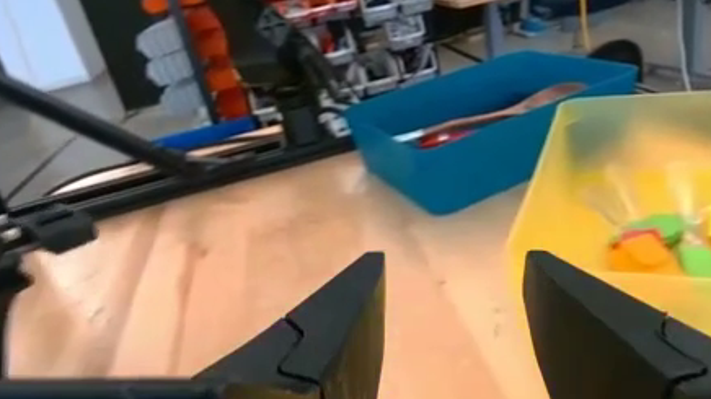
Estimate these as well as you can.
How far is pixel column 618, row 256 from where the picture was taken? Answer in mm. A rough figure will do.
It's roughly 326 mm from the lens.

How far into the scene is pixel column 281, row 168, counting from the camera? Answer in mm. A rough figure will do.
642 mm or so.

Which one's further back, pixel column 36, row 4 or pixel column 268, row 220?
Pixel column 36, row 4.

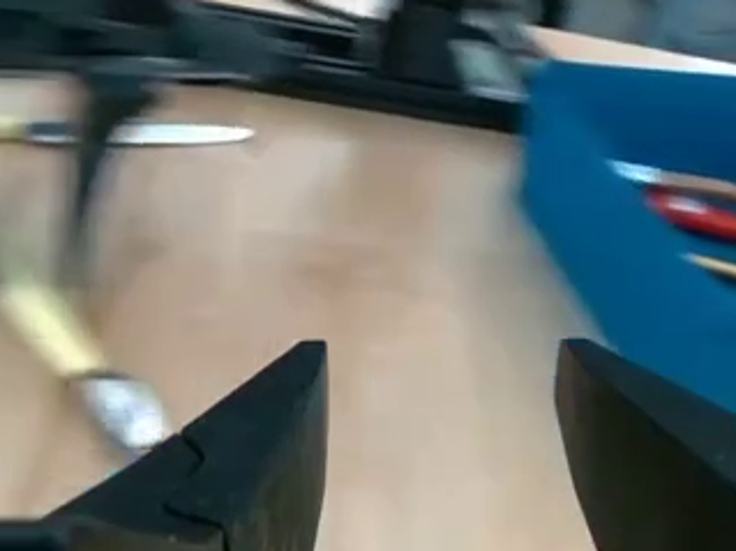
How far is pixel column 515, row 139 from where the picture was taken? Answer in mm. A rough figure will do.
It's roughly 445 mm from the lens.

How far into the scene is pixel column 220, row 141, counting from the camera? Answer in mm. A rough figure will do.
382 mm or so.

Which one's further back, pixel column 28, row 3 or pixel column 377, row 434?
Pixel column 377, row 434.

